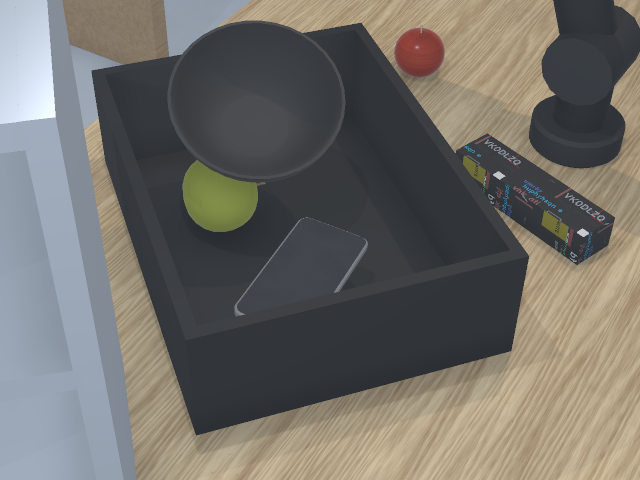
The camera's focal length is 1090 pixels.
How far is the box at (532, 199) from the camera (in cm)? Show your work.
Actual span ~ 18.6 cm
Edges: (458, 149), (604, 247)
Span in the image = sqrt((604 - 458)**2 + (247 - 149)**2) = 176 px
Distance = focal length * actual span / span in the image = 1090 * 18.6 / 176 = 115.2 cm
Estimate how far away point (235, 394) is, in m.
0.916
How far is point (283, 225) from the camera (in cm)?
113.2
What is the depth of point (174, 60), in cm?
114.8
